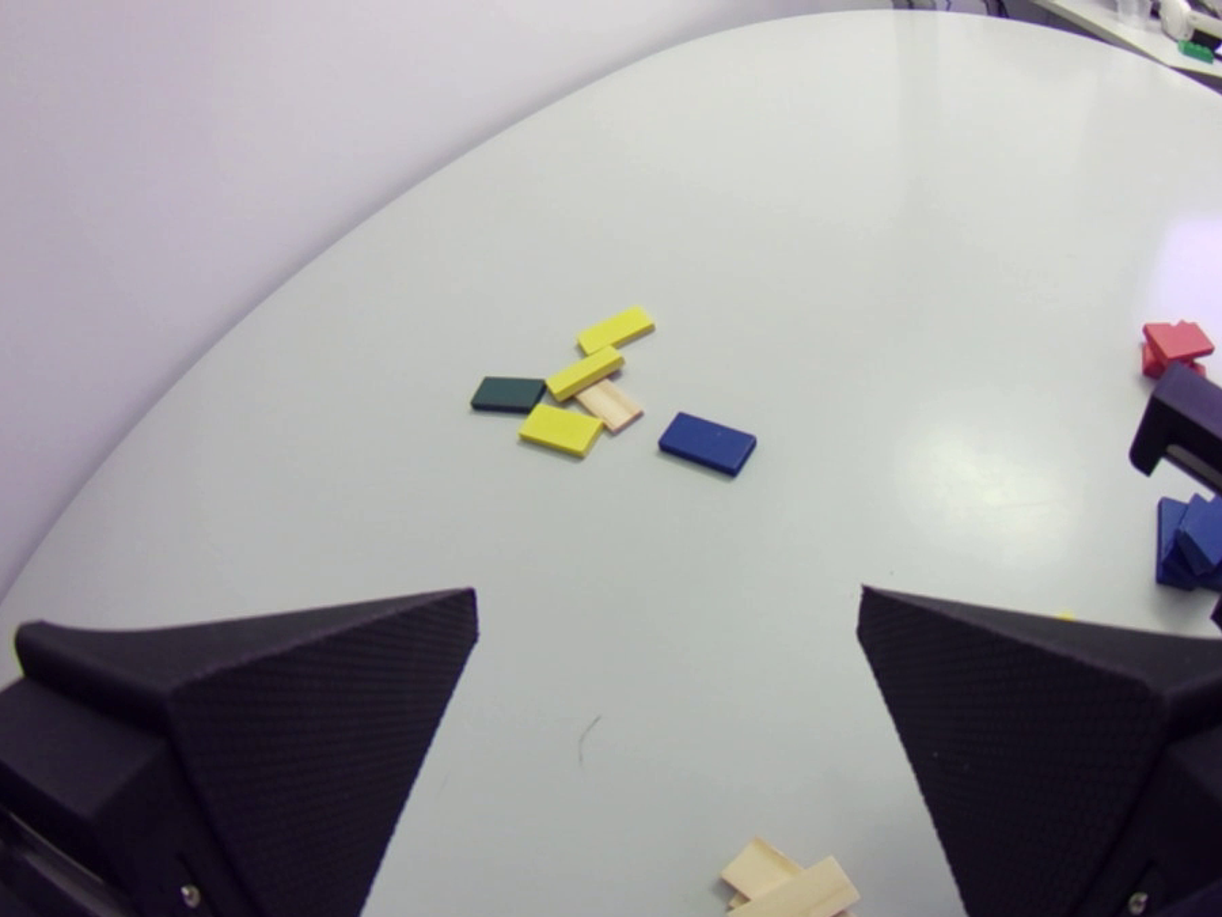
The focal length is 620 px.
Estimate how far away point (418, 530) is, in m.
0.29
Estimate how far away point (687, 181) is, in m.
0.46
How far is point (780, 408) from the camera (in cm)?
29.5
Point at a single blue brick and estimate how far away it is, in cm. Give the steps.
Location: (705, 444)
Edges: (665, 428), (747, 458)
Size in pixels = √((747 − 665)² + (458 − 428)²) = 87 px
Actual size ≈ 4.2 cm
Distance from the camera = focal length × actual size ÷ size in pixels = 620 × 4.2 ÷ 87 = 29.9 cm
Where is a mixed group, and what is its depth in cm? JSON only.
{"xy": [573, 389], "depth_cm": 32.1}
